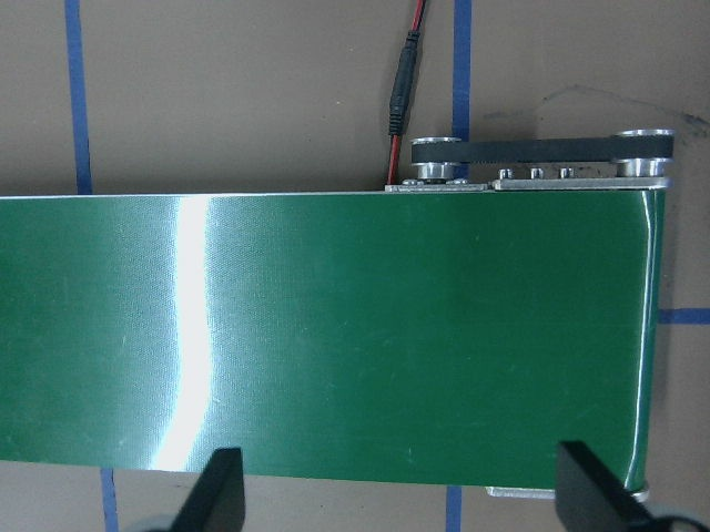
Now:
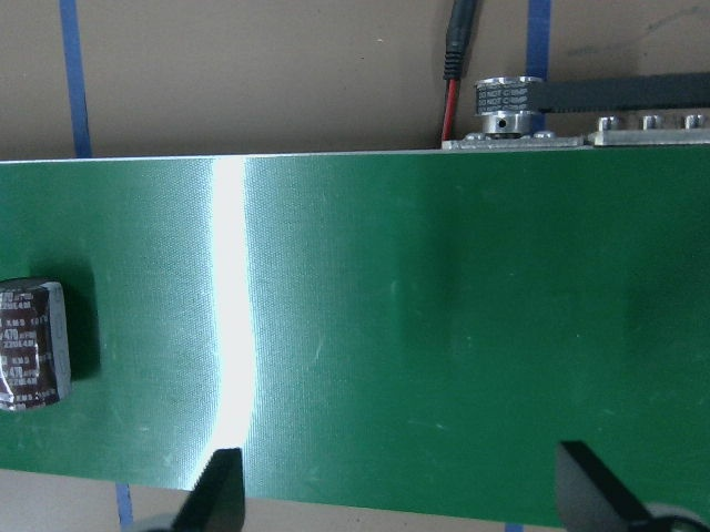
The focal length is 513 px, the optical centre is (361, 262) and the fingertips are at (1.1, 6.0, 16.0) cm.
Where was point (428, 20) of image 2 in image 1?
[376, 89]
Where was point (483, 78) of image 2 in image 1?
[417, 136]
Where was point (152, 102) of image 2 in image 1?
[147, 147]
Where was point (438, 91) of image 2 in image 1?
[384, 143]
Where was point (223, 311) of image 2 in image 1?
[185, 318]
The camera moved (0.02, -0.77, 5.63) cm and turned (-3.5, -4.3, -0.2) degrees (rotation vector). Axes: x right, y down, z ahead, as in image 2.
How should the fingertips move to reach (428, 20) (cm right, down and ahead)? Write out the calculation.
Same point in image 1: (376, 89)
Lens distortion: small
Corrected for the turn = (376, 89) rotated by (3.5, 4.3, 0.2) degrees = (416, 52)
Disparity in y = 52 - 20 = 32 px
Pixels from centre = 52 - 262 = -210 px
Depth = (focal length * move down - pixels from centre * move ahead) / disparity = (513 * (-0.77) - (-210) * 5.63) / 32 = (-395.01 - (-1182.3)) / 32 = 787.29 / 32 = 24.6 cm
Right of the camera = (x - centre x) * depth / focal length = (428 - 361) * 24.6 / 513 = 3.2 cm
Down from the camera = (y - centre y) * depth / focal length = (20 - 262) * 24.6 / 513 = -11.6 cm
Offset = (right, down, depth) - fingertips = (3.2, -11.6, 24.6) - (1.1, 6.0, 16.0) = (2.1, -17.6, 8.6) cm
Between the fingers? no
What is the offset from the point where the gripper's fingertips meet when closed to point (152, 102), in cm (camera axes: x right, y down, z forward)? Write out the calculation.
Same point in image 1: (147, 147)
Lens distortion: small
Corrected for the turn = (147, 147) rotated by (3.5, 4.3, 0.2) degrees = (188, 117)
Disparity in x = 188 - 152 = 36 px
Pixels from centre = 188 - 361 = -173 px
Depth = (focal length * move right - pixels from centre * move ahead) / disparity = (513 * 0.02 - (-173) * 5.63) / 36 = (10.26 - (-973.99)) / 36 = 984.25 / 36 = 27.3 cm
Right of the camera = (x - centre x) * depth / focal length = (152 - 361) * 27.3 / 513 = -11.1 cm
Down from the camera = (y - centre y) * depth / focal length = (102 - 262) * 27.3 / 513 = -8.5 cm
Offset = (right, down, depth) - fingertips = (-11.1, -8.5, 27.3) - (1.1, 6.0, 16.0) = (-12.2, -14.5, 11.3) cm
Between the fingers? no
